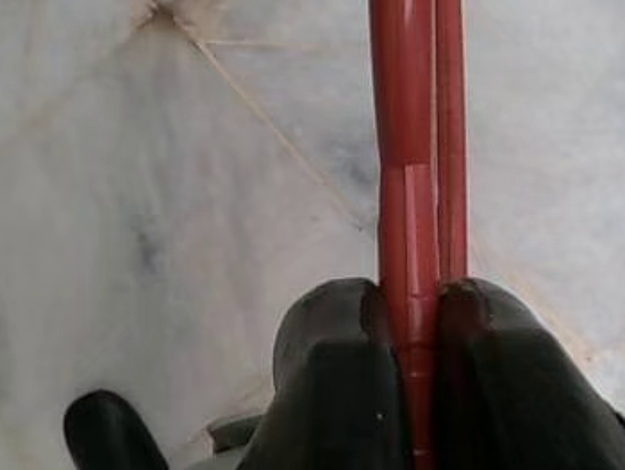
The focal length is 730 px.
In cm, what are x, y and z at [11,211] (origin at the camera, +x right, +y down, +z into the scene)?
(-27.8, -2.1, 66.7)

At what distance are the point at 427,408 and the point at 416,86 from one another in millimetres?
38

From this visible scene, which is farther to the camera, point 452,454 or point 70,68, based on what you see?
point 70,68

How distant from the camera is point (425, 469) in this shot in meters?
0.08

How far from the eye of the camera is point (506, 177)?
2.213 feet

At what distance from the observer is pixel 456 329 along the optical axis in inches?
3.15

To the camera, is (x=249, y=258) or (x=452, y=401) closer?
(x=452, y=401)

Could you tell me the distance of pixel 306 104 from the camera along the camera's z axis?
25.99 inches

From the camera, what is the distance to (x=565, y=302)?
68.3 cm

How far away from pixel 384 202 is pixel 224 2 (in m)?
0.62

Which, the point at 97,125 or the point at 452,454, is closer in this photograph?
the point at 452,454

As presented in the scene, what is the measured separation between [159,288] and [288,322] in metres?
0.59

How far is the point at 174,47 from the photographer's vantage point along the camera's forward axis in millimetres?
666

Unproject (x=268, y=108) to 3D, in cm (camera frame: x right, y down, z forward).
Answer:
(-4.0, -11.5, 66.1)

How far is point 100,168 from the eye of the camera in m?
0.67

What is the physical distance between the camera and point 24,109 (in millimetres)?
670

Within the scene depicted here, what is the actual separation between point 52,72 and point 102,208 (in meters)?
0.14
